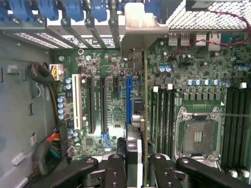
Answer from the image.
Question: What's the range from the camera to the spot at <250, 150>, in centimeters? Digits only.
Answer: 26.0

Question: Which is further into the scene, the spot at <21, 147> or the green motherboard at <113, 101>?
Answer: green motherboard at <113, 101>

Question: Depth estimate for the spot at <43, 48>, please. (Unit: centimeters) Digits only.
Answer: 21.7

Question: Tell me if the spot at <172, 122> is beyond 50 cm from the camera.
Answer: No.

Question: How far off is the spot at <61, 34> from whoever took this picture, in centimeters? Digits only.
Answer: 15.5

